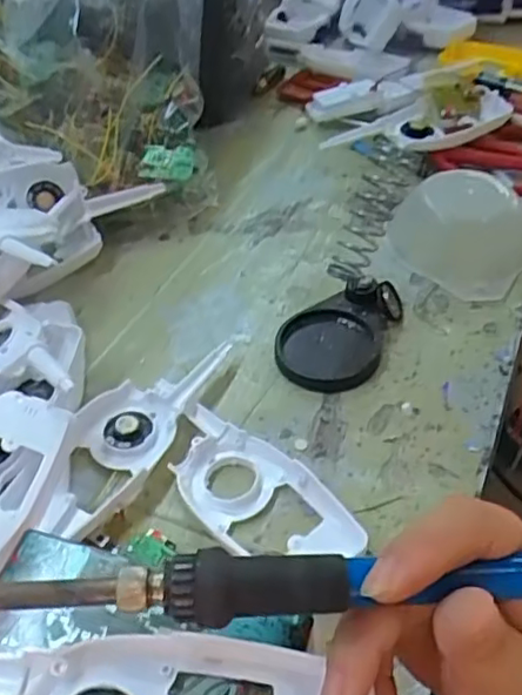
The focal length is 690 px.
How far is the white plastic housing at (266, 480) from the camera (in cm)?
37.2
